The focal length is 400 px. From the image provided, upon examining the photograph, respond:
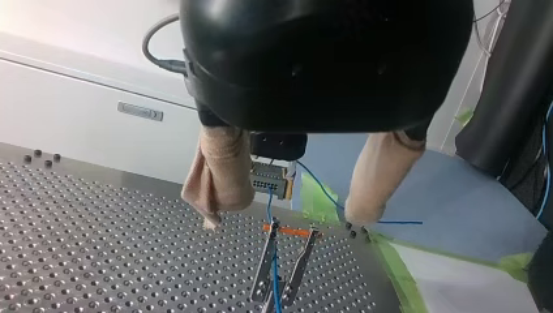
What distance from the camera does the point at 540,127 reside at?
107.3 cm

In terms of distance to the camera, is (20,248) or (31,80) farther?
(31,80)

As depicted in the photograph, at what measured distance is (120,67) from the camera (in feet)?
3.821

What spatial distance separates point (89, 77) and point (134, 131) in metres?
0.171

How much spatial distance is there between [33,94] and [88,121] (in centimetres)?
14.3

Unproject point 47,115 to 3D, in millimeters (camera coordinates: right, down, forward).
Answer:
(-602, -138, 1026)

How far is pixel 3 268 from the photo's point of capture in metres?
0.384

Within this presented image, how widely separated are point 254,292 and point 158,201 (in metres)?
0.356

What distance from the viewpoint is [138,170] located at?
1.099 meters

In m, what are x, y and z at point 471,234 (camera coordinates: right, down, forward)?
(0.405, 0.139, 0.846)

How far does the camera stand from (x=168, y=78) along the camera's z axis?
1.171 meters

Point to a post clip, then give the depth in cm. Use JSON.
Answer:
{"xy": [266, 264], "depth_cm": 27.6}

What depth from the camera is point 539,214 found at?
1021mm

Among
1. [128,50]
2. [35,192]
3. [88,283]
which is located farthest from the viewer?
[128,50]

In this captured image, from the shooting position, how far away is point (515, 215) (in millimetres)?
1005

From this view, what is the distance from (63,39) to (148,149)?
0.416 meters

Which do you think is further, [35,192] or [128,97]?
[128,97]

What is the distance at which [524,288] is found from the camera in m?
0.701
